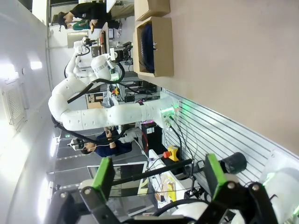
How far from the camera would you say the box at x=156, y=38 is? 0.59 m.
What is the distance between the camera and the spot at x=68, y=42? 4.35 m.
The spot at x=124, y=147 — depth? 2.86 m.
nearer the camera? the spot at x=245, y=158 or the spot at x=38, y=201 The spot at x=245, y=158.
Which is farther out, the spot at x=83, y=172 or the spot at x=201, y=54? The spot at x=83, y=172.
